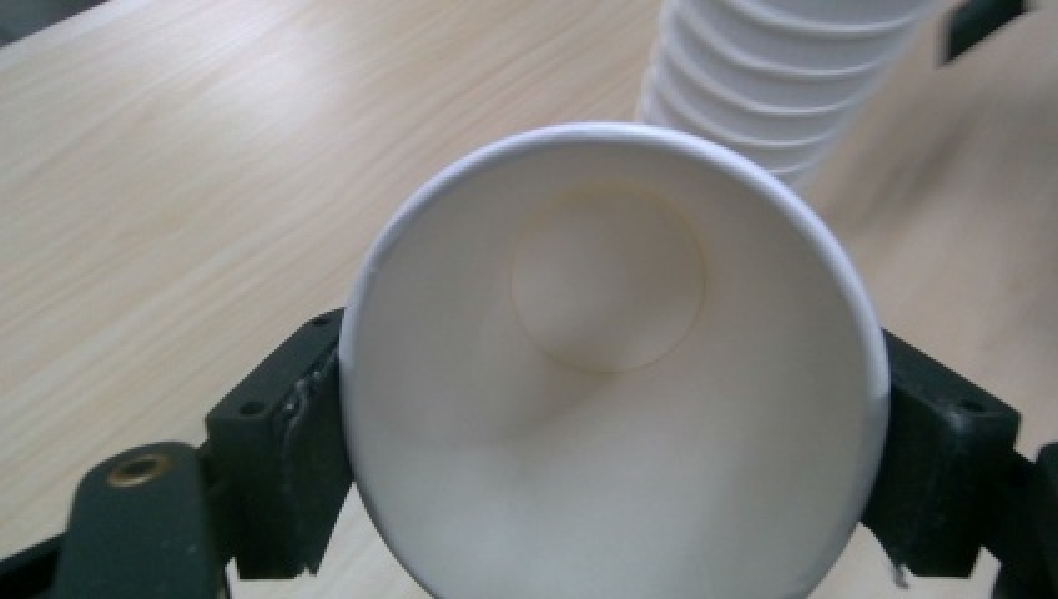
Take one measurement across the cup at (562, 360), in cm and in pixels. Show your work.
True span: about 7.6 cm
Edges: (340, 360), (884, 360)
Span in the image = 884 - 340 = 544 px
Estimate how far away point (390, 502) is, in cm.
8.5
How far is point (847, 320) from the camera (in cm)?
7.3
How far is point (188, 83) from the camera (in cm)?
32.1
